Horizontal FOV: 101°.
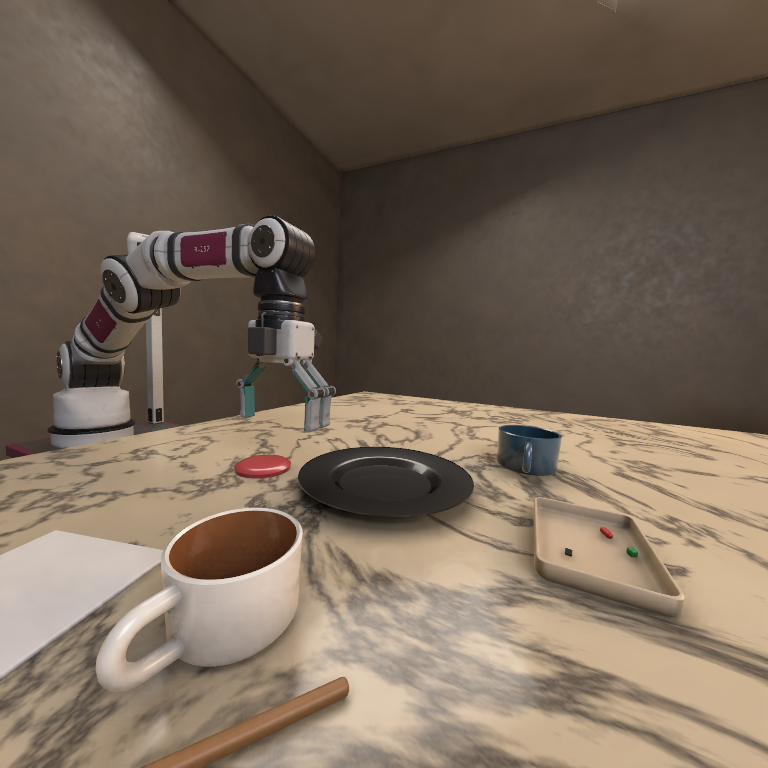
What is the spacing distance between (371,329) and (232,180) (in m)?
1.755

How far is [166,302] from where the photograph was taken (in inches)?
23.96

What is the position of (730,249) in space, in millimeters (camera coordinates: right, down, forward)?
(2459, -954, 2245)

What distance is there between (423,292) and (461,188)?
39.25 inches

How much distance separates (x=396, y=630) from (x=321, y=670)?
54mm

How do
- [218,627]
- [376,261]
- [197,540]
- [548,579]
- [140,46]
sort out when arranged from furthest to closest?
1. [376,261]
2. [140,46]
3. [548,579]
4. [197,540]
5. [218,627]

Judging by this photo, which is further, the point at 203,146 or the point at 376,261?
the point at 376,261

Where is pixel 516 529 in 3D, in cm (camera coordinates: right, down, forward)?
(14.6, 16.0, 34.8)

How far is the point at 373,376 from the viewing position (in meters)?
3.499

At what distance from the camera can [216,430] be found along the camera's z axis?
2.265ft

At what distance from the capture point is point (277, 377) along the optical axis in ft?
9.400

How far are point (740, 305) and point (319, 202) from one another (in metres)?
3.554

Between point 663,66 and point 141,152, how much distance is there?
3.306 m

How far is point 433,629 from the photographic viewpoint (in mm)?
216

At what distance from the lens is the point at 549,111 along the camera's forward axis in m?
2.505

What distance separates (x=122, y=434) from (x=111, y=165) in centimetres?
168.1

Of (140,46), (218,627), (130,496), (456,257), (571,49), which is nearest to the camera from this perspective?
(218,627)

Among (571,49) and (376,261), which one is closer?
(571,49)

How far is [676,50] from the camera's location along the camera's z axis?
77.70 inches

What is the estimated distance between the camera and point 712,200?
226.7cm

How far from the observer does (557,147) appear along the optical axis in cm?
263.6

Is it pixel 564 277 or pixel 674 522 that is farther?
pixel 564 277

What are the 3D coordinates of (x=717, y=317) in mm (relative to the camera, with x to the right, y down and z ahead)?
(2422, -483, 2298)
